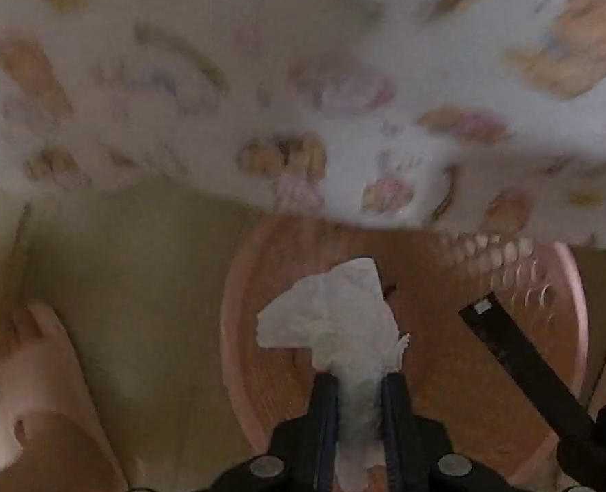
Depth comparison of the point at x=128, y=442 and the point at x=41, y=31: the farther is the point at x=128, y=442.
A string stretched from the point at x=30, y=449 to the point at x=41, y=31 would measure 365 mm.
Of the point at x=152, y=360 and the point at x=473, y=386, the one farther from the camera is the point at x=152, y=360.
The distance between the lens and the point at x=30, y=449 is 298 mm.
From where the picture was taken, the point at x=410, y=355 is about 439 mm away.
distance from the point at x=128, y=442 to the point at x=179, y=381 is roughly 98 mm
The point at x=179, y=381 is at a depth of 417 mm.
